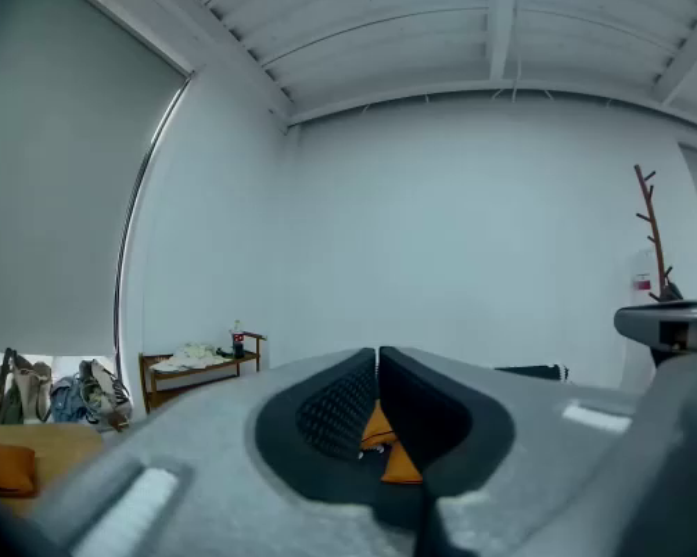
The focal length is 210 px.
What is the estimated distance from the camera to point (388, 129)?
1464 mm

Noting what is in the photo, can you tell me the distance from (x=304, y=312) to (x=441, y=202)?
1.31m

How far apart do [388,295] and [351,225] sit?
59.5 cm

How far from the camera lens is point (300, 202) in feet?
5.79

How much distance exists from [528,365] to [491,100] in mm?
2020

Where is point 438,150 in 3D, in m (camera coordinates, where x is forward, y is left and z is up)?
(1.283, -0.656, 0.949)

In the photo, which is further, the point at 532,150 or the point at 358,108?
the point at 358,108

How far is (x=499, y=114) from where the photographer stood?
107.0cm

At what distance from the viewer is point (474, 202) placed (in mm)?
1170

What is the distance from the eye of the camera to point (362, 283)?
58.13 inches

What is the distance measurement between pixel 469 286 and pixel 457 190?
65.7cm

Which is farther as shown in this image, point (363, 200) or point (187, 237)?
point (363, 200)

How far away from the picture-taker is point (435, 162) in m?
1.29

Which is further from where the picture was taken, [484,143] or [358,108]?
[358,108]

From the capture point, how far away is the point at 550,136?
898mm

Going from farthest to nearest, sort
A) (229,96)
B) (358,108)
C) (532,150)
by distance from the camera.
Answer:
(358,108) → (229,96) → (532,150)

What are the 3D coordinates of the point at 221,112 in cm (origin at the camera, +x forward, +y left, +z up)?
(117.3, 100.0, 117.2)

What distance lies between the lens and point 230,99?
1.20 metres

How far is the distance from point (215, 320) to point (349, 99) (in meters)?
2.04

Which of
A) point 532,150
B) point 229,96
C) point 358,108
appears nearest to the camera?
point 532,150

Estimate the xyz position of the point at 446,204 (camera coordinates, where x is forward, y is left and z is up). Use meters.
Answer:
(1.251, -0.659, 0.493)

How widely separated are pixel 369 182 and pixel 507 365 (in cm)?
160.2

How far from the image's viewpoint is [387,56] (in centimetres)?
106.7
